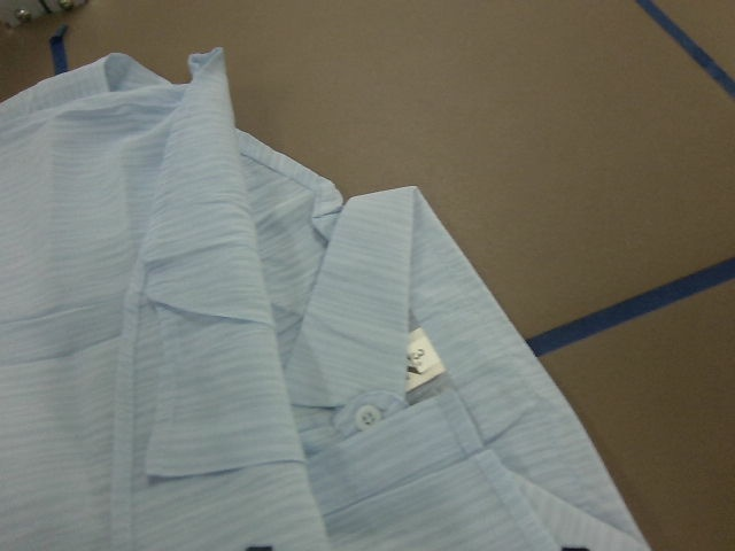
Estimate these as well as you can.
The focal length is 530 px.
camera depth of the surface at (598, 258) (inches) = 11
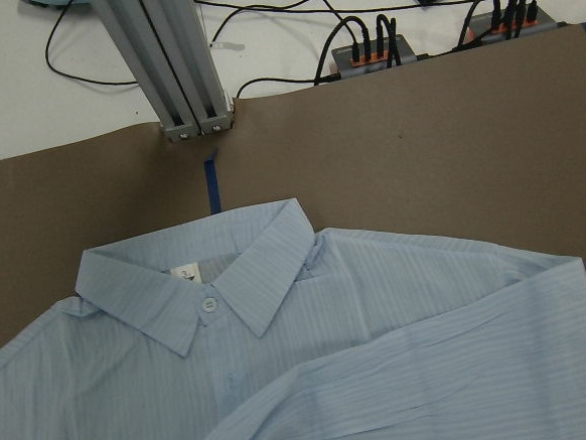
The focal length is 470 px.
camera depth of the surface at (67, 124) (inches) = 24
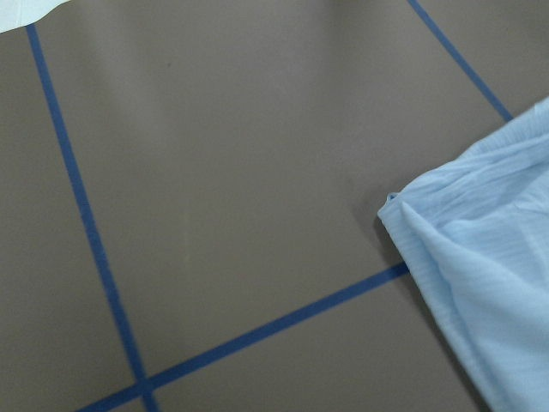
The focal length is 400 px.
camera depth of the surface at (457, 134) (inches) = 15
